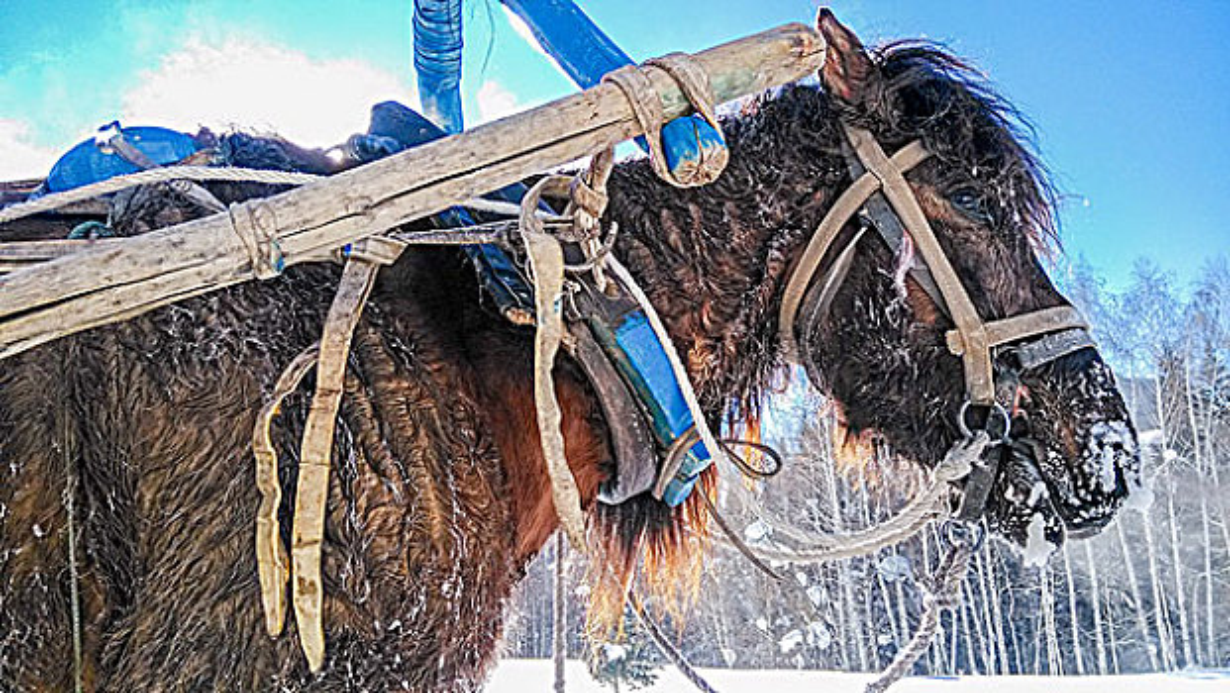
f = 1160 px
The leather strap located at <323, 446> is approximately three centimetres in width.
